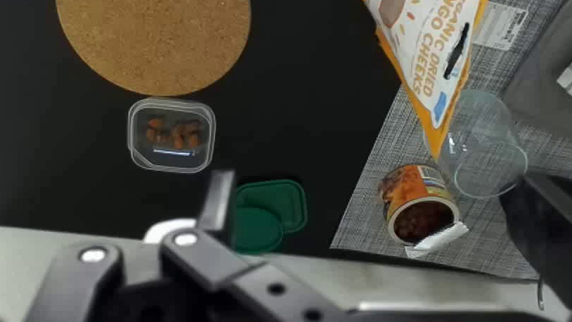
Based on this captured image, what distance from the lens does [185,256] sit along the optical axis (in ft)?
0.359

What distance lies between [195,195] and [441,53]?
36.8cm

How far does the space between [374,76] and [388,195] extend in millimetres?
150

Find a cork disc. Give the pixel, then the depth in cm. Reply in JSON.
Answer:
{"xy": [153, 5], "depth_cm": 48.3}

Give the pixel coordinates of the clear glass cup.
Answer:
(485, 162)

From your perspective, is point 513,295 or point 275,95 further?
point 513,295

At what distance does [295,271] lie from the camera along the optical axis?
702mm

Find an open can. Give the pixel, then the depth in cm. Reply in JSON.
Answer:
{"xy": [411, 194], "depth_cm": 58.3}

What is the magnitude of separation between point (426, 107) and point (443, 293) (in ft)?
1.356

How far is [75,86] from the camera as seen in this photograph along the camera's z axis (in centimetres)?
53.5

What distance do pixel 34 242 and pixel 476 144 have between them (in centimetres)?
54.2

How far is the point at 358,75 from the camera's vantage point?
543 mm

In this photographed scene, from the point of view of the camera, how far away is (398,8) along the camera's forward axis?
0.420 meters

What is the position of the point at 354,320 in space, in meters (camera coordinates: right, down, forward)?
(0.011, 0.026, 0.084)

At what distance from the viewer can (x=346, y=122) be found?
579mm

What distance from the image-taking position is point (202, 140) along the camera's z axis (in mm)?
587

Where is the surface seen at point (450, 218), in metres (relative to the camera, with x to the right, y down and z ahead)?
(0.194, 0.067, 0.619)

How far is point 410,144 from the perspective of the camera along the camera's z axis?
0.599m

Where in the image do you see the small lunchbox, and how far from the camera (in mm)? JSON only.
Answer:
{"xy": [138, 148], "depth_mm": 590}

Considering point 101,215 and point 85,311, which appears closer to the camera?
point 85,311

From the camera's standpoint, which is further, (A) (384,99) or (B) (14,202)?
(B) (14,202)
